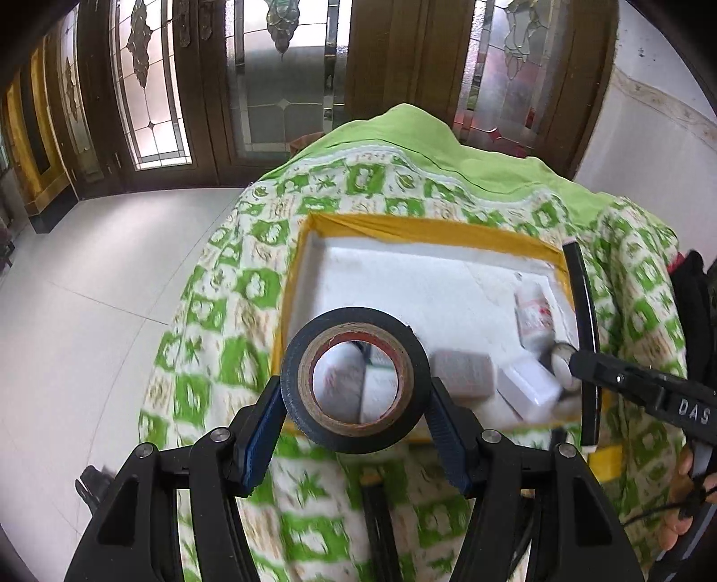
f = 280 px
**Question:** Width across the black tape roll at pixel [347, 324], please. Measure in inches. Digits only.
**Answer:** 2.4

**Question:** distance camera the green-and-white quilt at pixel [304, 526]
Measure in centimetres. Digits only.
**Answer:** 13.5

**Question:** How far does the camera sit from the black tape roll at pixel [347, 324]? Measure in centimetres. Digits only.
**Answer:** 11.5

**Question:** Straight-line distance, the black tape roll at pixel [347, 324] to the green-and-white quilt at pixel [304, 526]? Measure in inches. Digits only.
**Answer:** 5.5

